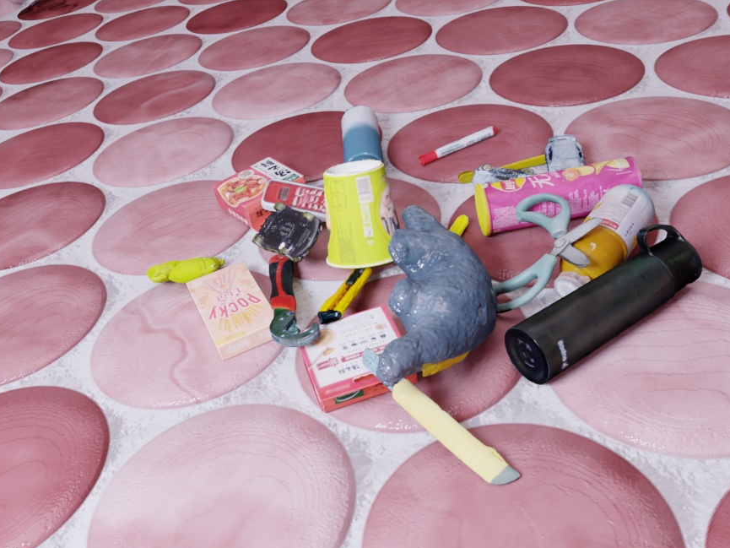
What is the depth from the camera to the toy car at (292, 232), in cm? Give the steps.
Edges: (265, 220), (314, 244)
Actual size parallel to the image plane ≈ 7.5 cm
Size in the image = √((314 - 265)² + (244 - 220)²) = 55 px
Focal length ≈ 770 px
Depth = focal length · actual size / size in the image = 770 · 7.5 / 55 = 105.0 cm
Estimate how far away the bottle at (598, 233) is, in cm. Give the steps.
Edges: (554, 287), (649, 196)
Actual size parallel to the image plane ≈ 16.0 cm
Size in the image = √((649 - 554)² + (287 - 196)²) = 132 px
Depth = focal length · actual size / size in the image = 770 · 16.0 / 132 = 93.3 cm
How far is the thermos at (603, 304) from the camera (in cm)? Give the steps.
Edges: (517, 370), (688, 242)
Actual size parallel to the image plane ≈ 23.5 cm
Size in the image = √((688 - 517)² + (370 - 242)²) = 214 px
Depth = focal length · actual size / size in the image = 770 · 23.5 / 214 = 84.6 cm
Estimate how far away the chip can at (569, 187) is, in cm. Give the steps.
Edges: (476, 211), (641, 180)
Actual size parallel to the image plane ≈ 22.6 cm
Size in the image = √((641 - 476)² + (211 - 180)²) = 168 px
Depth = focal length · actual size / size in the image = 770 · 22.6 / 168 = 103.6 cm
